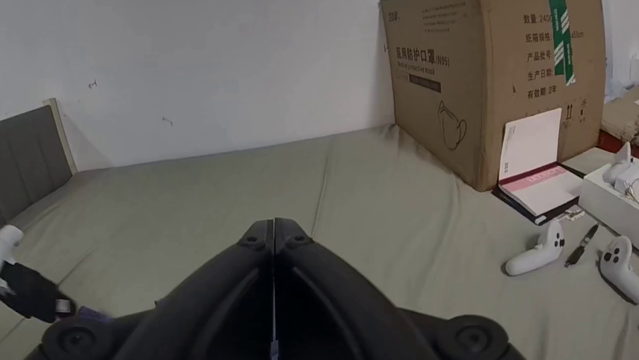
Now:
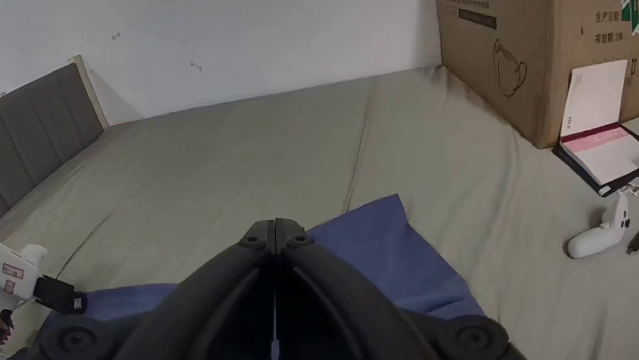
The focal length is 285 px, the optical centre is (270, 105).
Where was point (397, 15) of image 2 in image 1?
[355, 79]
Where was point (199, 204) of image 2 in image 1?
[177, 246]
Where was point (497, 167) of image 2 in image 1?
[440, 209]
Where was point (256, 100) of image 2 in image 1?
[224, 155]
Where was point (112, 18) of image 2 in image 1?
[90, 66]
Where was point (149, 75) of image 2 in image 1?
[121, 124]
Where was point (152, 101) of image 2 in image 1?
[123, 150]
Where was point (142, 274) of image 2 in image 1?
[128, 306]
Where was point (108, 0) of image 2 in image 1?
[88, 48]
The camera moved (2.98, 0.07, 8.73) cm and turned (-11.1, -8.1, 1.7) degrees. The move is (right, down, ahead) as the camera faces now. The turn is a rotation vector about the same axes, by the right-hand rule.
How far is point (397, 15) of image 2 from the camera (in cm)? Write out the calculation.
Match in image 1: (355, 79)
Lens distortion: too large to triangulate
Depth ≈ 91.8 cm
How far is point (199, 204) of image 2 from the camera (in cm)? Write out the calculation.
Match in image 1: (177, 246)
Lens distortion: too large to triangulate
Depth ≈ 53.7 cm
